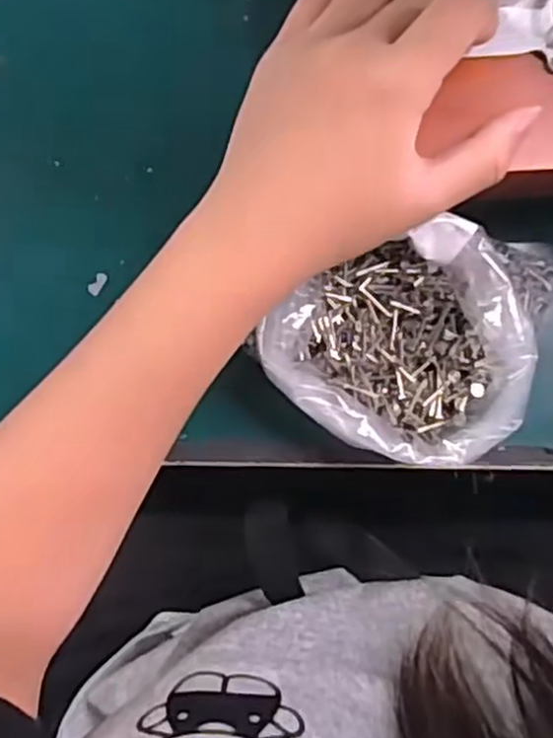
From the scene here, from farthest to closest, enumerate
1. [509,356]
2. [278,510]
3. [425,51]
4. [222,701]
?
[278,510], [509,356], [222,701], [425,51]

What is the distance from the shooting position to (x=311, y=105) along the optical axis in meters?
0.240

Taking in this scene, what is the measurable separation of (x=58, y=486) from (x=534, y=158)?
0.715ft

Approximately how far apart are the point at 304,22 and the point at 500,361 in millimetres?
156

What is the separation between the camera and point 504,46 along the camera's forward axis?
0.274 m

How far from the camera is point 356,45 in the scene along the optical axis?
241 mm

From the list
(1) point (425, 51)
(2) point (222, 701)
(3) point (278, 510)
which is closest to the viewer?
(1) point (425, 51)

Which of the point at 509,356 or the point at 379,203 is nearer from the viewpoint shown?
the point at 379,203

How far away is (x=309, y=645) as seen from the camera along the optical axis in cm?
31.8

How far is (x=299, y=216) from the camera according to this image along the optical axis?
252 mm

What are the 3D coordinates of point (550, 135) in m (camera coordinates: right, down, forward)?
(0.103, -0.088, 0.279)

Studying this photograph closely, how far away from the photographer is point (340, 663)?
30.9 cm

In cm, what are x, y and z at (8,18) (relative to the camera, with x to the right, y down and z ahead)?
(-12.9, -16.9, 34.0)

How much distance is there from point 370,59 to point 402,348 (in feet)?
0.418

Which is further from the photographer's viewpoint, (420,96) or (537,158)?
(537,158)

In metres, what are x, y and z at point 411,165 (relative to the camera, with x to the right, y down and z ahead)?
(0.046, -0.070, 0.252)

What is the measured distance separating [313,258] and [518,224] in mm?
157

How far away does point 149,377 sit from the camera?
0.279m

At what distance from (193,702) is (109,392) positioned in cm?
11.6

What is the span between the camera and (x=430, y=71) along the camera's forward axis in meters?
0.239

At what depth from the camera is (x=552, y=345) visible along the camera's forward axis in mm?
361

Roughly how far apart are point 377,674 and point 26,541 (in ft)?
0.481
